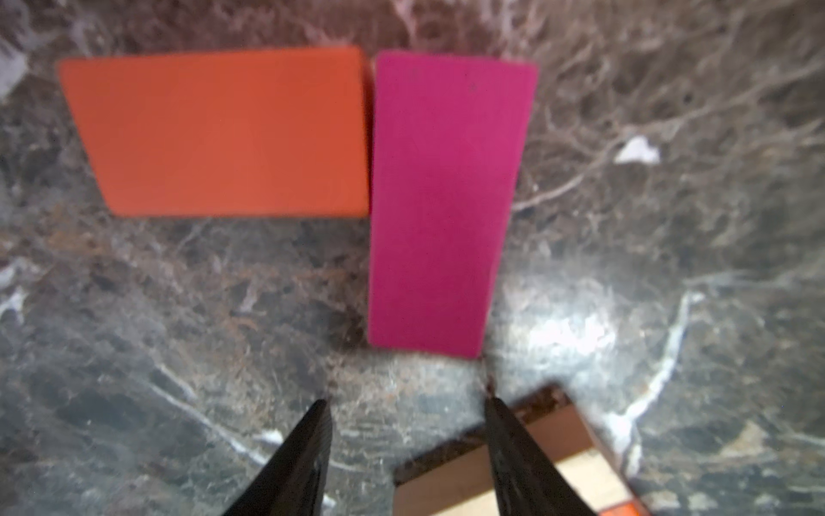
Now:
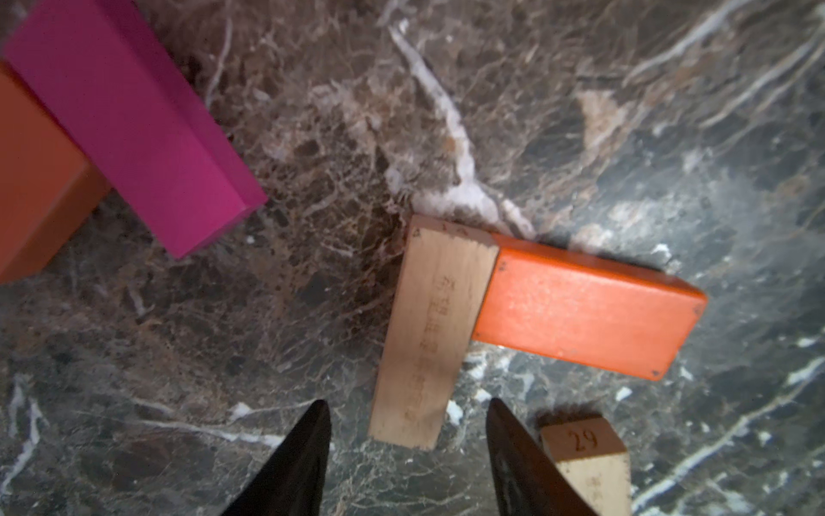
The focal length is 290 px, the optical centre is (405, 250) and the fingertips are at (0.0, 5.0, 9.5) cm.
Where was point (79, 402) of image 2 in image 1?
[86, 328]
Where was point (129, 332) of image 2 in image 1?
[212, 314]
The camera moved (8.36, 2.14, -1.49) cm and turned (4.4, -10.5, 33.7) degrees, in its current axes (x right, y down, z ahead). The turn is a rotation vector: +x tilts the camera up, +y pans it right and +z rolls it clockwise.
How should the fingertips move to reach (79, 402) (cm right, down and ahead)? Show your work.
Match in image 1: (86, 328)
Lens distortion: small
With the camera's turn undone = (86, 328) rotated by (-4.4, 10.5, -33.7) degrees = (260, 473)
Shift in x = 260 - 79 = 181 px
Pixels from centre = 260 - 405 = -145 px
Depth = (focal length × move right - pixels from centre × move ahead) / shift = (290 × 8.36 - (-145) × (-1.49)) / 181 = (2424.4 - 216.05) / 181 = 2208.35 / 181 = 12.2 cm
Right of the camera ≈ -13.8 cm
Down from the camera ≈ 6.0 cm
From the fingertips = (right, down, depth) - fingertips = (-13.8, 6.0, 12.2) - (0.0, 5.0, 9.5) = (-13.8, 1.0, 2.7) cm
Would closing now pinch that exact spot? no
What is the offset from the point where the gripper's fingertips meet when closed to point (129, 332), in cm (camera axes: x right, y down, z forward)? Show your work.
Match in image 1: (212, 314)
Lens distortion: small
With the camera's turn undone = (212, 314) rotated by (-4.4, 10.5, -33.7) degrees = (342, 408)
Shift in x = 342 - 129 = 213 px
Pixels from centre = 342 - 405 = -63 px
Depth = (focal length × move right - pixels from centre × move ahead) / shift = (290 × 8.36 - (-63) × (-1.49)) / 213 = (2424.4 - 93.87) / 213 = 2330.53 / 213 = 10.9 cm
Right of the camera ≈ -10.4 cm
Down from the camera ≈ 2.9 cm
From the fingertips = (right, down, depth) - fingertips = (-10.4, 2.9, 10.9) - (0.0, 5.0, 9.5) = (-10.4, -2.1, 1.4) cm
Would closing now pinch that exact spot? no
